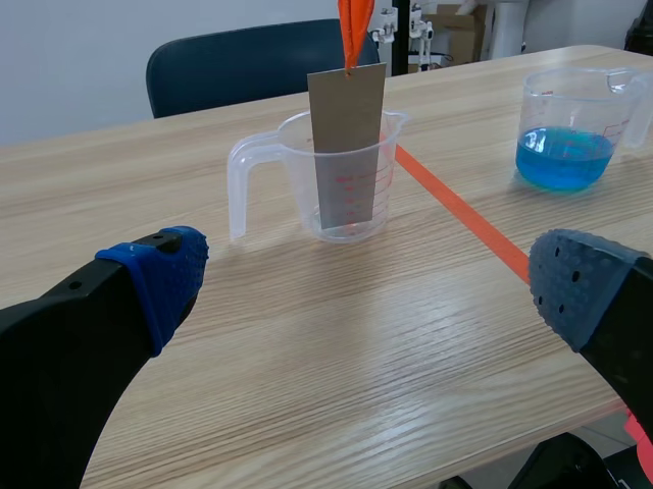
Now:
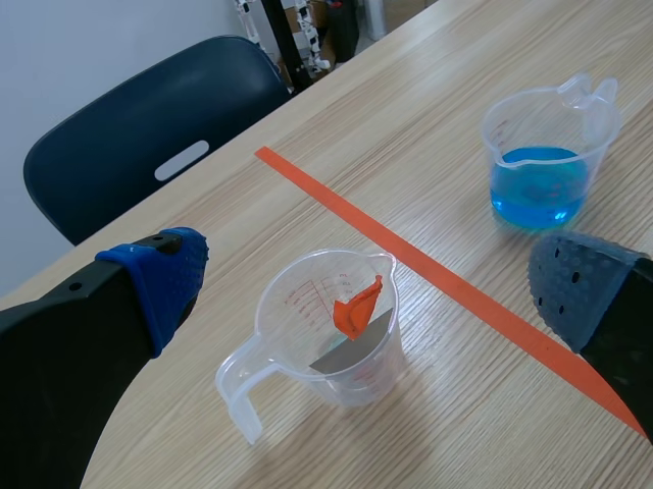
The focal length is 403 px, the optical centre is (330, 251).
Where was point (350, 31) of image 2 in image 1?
hidden
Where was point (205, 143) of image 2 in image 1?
hidden
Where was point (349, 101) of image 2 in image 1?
[428, 89]
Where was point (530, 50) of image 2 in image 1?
hidden
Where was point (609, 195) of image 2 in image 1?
[627, 185]
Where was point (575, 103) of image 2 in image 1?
[617, 86]
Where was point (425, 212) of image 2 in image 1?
[455, 160]
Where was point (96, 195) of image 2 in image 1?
[194, 101]
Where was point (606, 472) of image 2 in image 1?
[524, 336]
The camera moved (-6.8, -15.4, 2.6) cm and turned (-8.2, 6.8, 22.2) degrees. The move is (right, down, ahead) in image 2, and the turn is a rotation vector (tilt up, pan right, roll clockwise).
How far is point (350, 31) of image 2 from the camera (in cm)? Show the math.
In image 1: hidden, so can't triangulate
Estimated depth ≈ 222.2 cm
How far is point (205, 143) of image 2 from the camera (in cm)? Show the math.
In image 1: hidden, so can't triangulate
Estimated depth ≈ 72.9 cm
